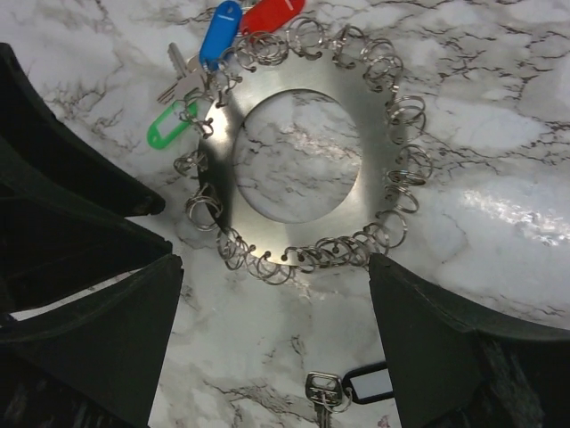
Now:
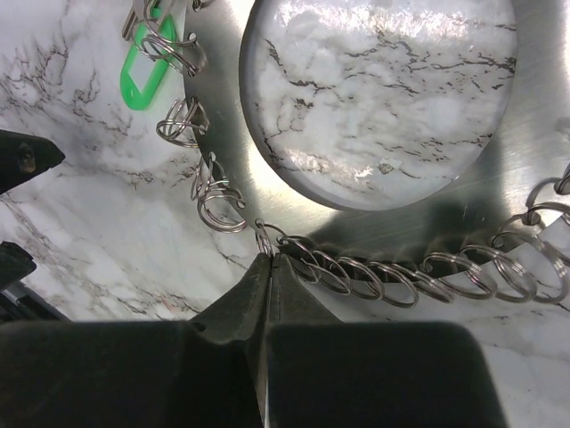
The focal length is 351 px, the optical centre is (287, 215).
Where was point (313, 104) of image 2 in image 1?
[258, 152]
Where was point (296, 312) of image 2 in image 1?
on the gripper
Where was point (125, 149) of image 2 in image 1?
[126, 160]
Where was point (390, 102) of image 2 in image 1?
[295, 157]
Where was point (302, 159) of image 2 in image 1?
[247, 180]
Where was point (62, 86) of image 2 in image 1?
[90, 112]
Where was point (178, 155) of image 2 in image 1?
[167, 169]
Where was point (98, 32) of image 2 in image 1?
[134, 88]
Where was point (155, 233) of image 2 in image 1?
hidden
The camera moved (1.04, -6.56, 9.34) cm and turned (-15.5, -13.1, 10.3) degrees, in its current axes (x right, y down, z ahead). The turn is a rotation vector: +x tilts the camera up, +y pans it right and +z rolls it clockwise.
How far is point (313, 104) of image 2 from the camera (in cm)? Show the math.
Same point in image 1: (258, 152)
Lens distortion: small
Corrected for the turn = (258, 152) rotated by (15.5, 13.1, -10.3) degrees = (319, 45)
Disparity in y = 45 - 104 = -59 px
Pixels from centre = 45 - 215 = -170 px
Depth = (focal length * move down - pixels from centre * move ahead) / disparity = (351 * (-6.56) - (-170) * 9.34) / (-59) = (-2302.56 - (-1587.8)) / (-59) = -714.76 / (-59) = 12.1 cm
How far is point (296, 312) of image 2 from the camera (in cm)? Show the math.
Same point in image 1: it moves with the camera, so can't triangulate
Estimated depth ≈ 8.4 cm
